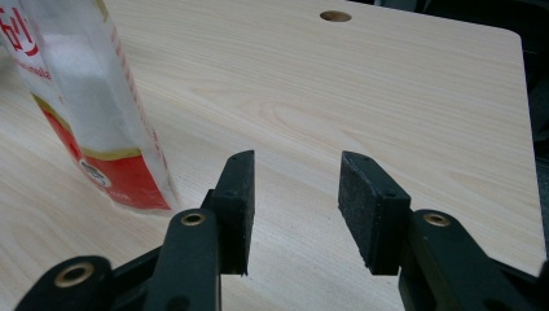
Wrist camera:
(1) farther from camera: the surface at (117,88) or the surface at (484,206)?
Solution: The surface at (484,206).
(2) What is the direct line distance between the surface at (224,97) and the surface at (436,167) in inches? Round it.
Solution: Roughly 8 inches.
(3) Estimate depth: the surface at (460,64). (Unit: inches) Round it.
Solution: Roughly 13 inches.
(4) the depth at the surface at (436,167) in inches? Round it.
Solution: Roughly 8 inches.
